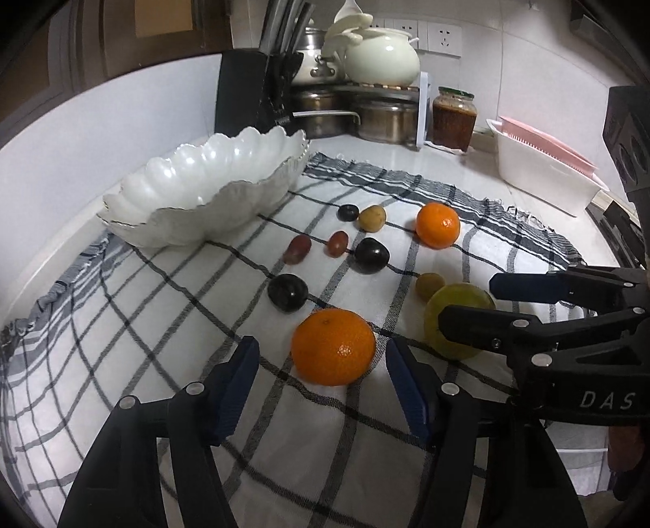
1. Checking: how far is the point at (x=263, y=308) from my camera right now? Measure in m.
0.183 metres
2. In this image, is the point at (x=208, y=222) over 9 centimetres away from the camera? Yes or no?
yes
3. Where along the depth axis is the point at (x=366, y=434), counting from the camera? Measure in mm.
116 millimetres
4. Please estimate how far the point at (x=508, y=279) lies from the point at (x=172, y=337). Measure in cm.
24.9 centimetres
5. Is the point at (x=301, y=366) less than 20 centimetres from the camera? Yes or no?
yes
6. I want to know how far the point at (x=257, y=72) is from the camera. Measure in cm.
28.5 centimetres
